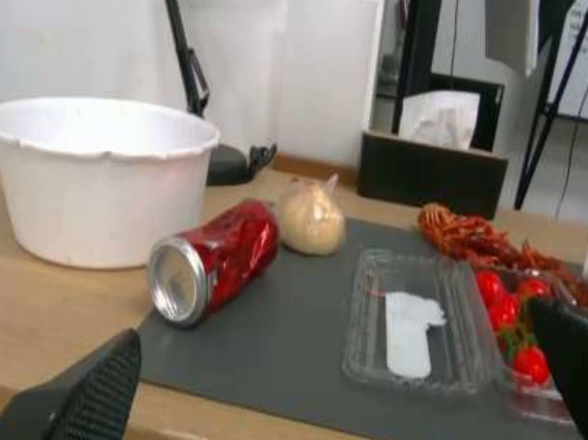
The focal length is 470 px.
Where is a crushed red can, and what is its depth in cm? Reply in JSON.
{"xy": [201, 266], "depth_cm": 36.1}
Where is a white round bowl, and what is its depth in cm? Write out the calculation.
Location: (101, 174)
Endpoints: (2, 183), (204, 183)
Size in pixels = 204 - 2 = 202 px
Real size: about 18.6 cm
Depth = focal length * real size / size in pixels = 470 * 18.6 / 202 = 43.3 cm
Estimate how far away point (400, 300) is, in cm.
45.7
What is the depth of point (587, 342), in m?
0.098
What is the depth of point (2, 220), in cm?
51.6
